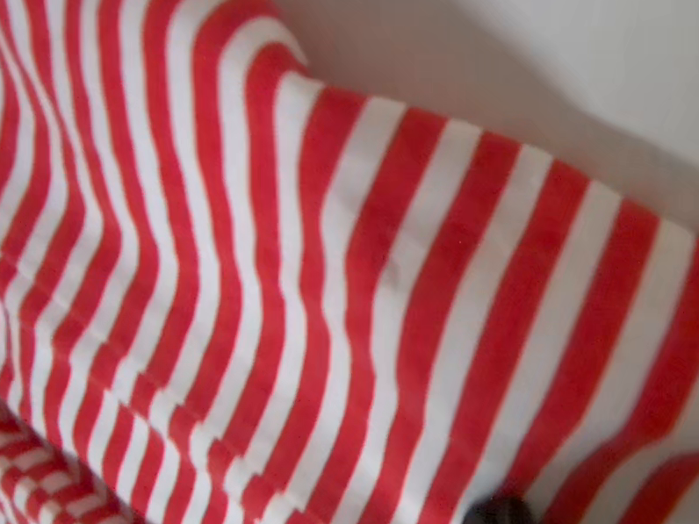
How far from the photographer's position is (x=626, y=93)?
0.209 ft

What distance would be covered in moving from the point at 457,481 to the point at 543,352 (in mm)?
30

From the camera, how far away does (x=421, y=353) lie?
9.6cm

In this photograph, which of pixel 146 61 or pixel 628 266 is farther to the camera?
pixel 146 61

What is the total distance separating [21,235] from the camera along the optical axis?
0.14 meters

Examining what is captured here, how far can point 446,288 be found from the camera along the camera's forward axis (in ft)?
0.29

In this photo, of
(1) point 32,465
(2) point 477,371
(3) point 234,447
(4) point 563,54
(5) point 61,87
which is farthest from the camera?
(1) point 32,465

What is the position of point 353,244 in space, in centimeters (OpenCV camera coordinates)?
(0.2, -0.3, 9.6)

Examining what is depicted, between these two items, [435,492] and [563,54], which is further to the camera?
[435,492]

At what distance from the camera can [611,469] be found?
8.5 centimetres

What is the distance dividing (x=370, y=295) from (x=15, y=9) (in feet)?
0.24

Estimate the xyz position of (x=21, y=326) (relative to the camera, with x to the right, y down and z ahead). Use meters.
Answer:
(-0.073, 0.013, 0.160)

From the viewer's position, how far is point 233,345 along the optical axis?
0.12m

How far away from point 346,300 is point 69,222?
63mm

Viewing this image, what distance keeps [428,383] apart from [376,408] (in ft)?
0.05

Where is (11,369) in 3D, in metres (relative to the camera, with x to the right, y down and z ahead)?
(-0.082, 0.024, 0.176)

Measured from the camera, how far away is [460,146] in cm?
8.1

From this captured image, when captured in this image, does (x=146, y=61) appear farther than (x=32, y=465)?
No

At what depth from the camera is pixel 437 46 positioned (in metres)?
0.07

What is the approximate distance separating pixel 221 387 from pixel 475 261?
0.07 metres

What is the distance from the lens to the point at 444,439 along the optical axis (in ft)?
0.33

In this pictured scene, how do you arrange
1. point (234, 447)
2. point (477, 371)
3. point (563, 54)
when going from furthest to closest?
point (234, 447) > point (477, 371) > point (563, 54)
